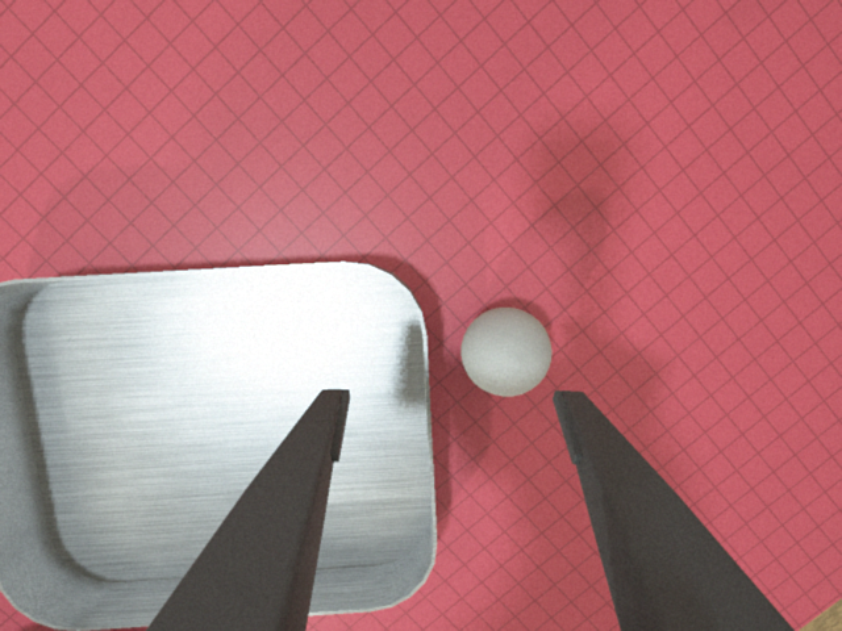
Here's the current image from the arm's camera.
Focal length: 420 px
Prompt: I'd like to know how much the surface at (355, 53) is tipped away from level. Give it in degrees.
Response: 0

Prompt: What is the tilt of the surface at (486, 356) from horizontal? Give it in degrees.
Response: 37

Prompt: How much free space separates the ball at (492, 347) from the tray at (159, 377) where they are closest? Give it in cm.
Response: 1.7

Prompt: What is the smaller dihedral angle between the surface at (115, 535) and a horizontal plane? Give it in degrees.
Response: 0

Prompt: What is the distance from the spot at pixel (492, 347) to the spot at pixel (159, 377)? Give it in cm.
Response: 17.4

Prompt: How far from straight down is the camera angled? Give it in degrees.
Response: 8

